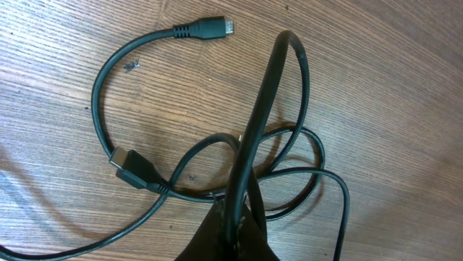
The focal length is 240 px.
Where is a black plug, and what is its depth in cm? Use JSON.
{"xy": [137, 172], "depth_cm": 17.8}
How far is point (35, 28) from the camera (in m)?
0.150
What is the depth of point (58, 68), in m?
0.159
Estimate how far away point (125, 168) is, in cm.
17.0
